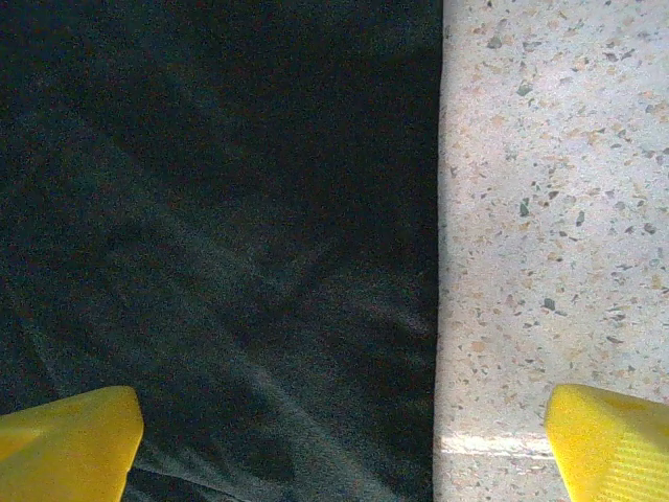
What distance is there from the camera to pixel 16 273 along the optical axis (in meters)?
0.227

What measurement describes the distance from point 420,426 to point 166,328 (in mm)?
119

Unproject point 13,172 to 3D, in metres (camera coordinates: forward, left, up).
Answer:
(0.219, 0.175, 0.045)

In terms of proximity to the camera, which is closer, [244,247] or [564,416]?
[564,416]

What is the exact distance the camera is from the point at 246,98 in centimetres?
15.7

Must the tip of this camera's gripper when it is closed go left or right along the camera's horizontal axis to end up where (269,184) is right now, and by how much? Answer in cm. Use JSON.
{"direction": "left", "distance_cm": 2.7}

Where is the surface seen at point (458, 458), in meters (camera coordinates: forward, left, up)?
(0.149, -0.045, -0.075)

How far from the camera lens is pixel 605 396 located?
8.1 cm

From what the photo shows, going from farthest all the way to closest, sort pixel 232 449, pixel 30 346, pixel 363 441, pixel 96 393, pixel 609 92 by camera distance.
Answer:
pixel 30 346 > pixel 232 449 > pixel 363 441 > pixel 609 92 > pixel 96 393

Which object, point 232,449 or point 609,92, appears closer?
point 609,92

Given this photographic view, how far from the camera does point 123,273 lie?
195 millimetres

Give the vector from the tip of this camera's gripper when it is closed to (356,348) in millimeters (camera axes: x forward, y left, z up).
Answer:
(60, -6, 0)

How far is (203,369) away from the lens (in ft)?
0.600

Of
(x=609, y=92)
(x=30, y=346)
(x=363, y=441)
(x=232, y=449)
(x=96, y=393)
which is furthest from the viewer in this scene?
(x=30, y=346)

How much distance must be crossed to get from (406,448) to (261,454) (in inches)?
2.53

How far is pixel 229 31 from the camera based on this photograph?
0.519 ft

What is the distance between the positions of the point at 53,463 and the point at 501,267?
0.125 m

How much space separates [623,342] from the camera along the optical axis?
0.124 metres

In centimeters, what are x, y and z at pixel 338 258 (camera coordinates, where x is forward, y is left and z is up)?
(15.1, -0.1, -0.1)

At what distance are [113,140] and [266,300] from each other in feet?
0.348

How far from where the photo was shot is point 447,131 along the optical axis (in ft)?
0.443

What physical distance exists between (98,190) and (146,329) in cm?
7.1

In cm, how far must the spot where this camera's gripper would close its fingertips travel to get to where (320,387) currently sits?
7.0

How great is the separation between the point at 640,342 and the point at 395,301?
0.075 meters

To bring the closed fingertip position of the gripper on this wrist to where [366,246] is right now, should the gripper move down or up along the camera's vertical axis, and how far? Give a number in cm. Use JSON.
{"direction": "up", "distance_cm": 3.8}

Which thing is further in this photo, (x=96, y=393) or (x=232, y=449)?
(x=232, y=449)

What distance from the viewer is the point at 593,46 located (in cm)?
11.7
